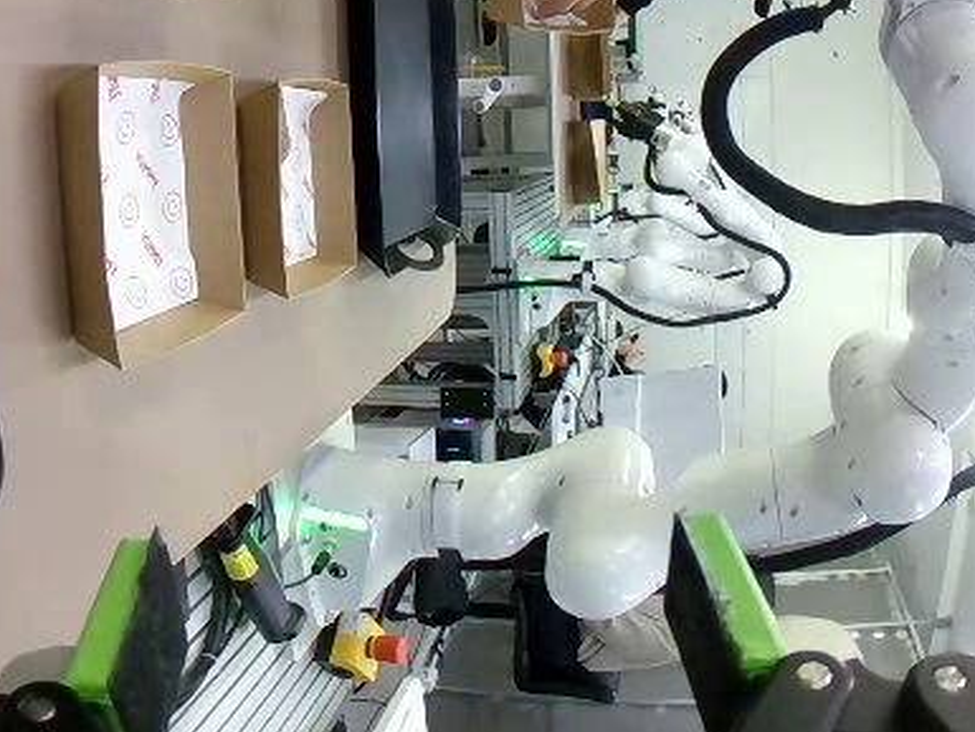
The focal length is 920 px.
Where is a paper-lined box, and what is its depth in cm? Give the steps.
Location: (315, 130)
Opposite edges: (293, 82), (303, 292)
Size in the image = √((303 - 293)² + (292 - 82)²) = 210 px
Real size ≈ 15.1 cm
Distance from the camera = focal length · real size / size in the image = 920 · 15.1 / 210 = 66.2 cm
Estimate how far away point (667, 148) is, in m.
2.725
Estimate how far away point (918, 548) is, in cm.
405.4
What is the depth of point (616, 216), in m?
2.996
